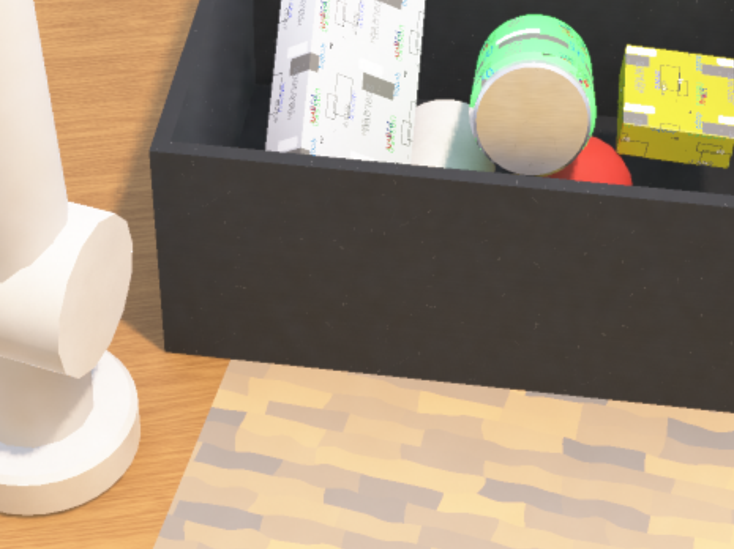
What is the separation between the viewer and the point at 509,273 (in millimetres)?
1086

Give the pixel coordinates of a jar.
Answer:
(532, 97)

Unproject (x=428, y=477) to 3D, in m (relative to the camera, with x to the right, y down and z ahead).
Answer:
(0.038, 0.124, 1.100)

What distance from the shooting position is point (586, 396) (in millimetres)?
1151

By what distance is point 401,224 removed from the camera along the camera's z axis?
1.070 meters

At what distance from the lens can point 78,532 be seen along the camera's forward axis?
41.84 inches

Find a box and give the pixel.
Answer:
(346,54)

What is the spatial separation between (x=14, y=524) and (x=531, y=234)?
35.2 cm

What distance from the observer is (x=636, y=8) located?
4.232 feet

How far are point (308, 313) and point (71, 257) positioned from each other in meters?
0.209

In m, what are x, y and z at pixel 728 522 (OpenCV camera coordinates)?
(0.217, 0.149, 1.079)

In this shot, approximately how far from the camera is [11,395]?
1034mm

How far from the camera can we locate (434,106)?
1244 mm

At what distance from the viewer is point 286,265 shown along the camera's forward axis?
110.5 centimetres

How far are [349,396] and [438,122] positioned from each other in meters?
0.209
